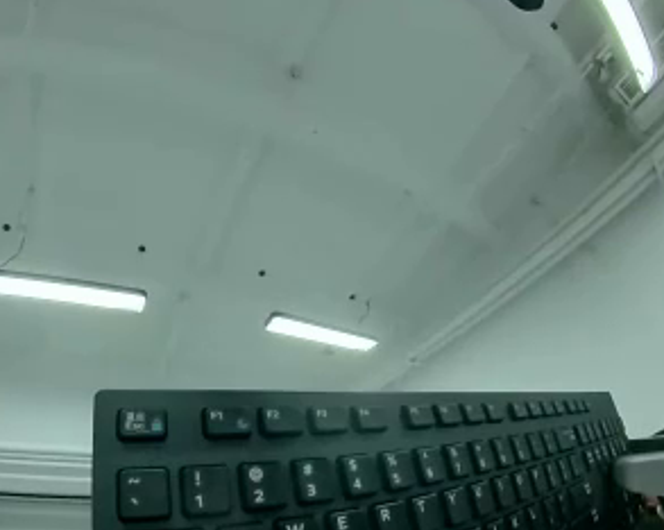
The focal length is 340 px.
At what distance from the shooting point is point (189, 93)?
2.003m

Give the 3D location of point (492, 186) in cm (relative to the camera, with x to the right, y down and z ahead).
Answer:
(144.0, -74.1, 324.7)

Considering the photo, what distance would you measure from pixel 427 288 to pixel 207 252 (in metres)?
2.446

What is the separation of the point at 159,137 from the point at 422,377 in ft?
11.584

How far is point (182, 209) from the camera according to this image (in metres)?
2.508

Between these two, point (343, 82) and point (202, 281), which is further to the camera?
point (202, 281)

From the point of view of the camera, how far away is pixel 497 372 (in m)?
3.318

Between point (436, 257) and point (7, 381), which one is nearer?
point (7, 381)

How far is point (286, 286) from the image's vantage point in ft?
11.114

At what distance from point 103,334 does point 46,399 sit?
0.866m

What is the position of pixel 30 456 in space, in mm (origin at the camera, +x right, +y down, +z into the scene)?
(-2424, 1420, 1759)

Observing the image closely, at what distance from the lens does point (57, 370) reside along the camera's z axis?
251.5 centimetres

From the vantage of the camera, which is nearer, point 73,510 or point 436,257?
point 73,510

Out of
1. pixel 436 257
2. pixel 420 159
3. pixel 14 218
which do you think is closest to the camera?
pixel 14 218

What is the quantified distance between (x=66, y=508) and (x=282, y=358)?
9.524 feet

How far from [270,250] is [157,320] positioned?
1.277m

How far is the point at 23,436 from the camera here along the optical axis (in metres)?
1.929

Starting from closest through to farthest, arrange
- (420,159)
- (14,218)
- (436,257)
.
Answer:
1. (14,218)
2. (420,159)
3. (436,257)

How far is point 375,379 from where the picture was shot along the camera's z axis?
4.177 metres

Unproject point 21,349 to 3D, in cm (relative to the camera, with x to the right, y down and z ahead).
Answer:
(-300.7, 62.7, 242.1)

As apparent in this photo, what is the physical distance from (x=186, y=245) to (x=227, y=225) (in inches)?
14.92

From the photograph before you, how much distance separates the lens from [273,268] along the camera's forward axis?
3.192m

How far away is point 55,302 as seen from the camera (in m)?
2.415
